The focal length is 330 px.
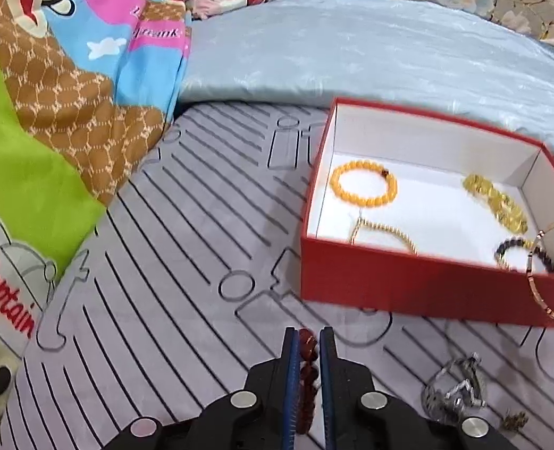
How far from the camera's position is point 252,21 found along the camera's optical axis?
25.93 inches

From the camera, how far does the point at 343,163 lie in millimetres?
324

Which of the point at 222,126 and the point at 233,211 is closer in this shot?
the point at 233,211

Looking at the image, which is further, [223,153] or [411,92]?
[411,92]

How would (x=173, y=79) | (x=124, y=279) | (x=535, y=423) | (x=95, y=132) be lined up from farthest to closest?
(x=173, y=79) → (x=95, y=132) → (x=124, y=279) → (x=535, y=423)

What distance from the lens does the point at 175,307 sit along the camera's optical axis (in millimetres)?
220

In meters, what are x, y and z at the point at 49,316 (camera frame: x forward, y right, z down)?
(0.217, -0.193, 0.070)

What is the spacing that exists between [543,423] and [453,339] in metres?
0.10

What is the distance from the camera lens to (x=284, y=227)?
269 mm

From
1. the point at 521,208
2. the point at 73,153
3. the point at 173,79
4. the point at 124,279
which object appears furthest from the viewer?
the point at 173,79

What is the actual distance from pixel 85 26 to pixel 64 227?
13.55 inches

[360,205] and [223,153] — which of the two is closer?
[360,205]

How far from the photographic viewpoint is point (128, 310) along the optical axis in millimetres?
220

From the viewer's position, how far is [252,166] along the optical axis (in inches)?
12.91

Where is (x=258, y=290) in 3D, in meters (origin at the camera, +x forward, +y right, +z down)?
(0.228, -0.013, 0.046)

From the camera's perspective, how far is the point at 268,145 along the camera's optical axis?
35.3 centimetres

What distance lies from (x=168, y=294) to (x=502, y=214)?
304mm

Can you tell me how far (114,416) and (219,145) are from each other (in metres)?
0.29

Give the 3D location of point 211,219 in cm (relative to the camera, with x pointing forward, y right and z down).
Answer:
(27.8, -5.6, -0.5)

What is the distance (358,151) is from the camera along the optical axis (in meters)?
0.33

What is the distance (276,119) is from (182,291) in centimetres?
25.2

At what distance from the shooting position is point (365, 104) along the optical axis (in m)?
0.29

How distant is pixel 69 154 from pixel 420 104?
1.395 ft
